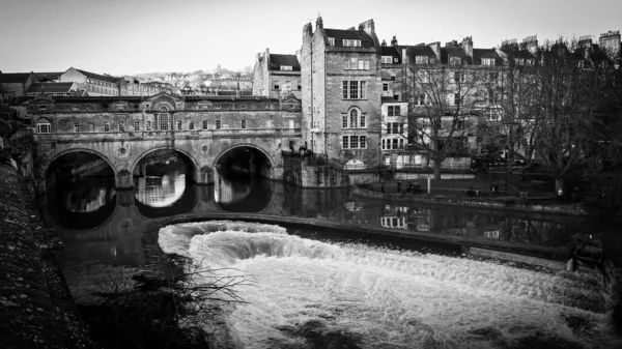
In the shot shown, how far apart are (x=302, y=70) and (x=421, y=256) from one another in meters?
34.8

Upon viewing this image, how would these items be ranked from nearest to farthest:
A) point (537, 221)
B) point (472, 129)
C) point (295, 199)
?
point (537, 221) < point (295, 199) < point (472, 129)

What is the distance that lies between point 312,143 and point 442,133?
12264 millimetres

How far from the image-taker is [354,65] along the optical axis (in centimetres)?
4753

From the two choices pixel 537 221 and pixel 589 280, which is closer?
pixel 589 280

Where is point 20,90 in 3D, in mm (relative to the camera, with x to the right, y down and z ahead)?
(-43137, -12457, 76000)

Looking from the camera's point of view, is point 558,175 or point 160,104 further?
point 160,104

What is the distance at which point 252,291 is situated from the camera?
18328mm

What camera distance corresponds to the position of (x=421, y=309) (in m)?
16.9

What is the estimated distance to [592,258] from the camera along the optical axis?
1939 cm

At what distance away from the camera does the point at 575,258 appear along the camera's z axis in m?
19.6

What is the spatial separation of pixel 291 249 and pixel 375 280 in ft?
16.8

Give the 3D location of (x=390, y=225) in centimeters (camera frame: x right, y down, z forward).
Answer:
(450, 288, 2905)

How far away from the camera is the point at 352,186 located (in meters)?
42.5

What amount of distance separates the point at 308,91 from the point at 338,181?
36.0ft

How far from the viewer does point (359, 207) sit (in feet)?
116

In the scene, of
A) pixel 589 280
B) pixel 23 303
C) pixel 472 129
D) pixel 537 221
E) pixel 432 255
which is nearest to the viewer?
pixel 23 303

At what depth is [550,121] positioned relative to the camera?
108ft

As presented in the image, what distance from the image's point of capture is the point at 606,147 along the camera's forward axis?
33.5 metres

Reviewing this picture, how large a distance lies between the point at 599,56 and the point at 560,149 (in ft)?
39.4

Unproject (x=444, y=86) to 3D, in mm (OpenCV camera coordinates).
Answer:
(11083, -7331, 42625)

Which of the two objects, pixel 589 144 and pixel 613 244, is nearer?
pixel 613 244

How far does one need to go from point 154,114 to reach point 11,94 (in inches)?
1618
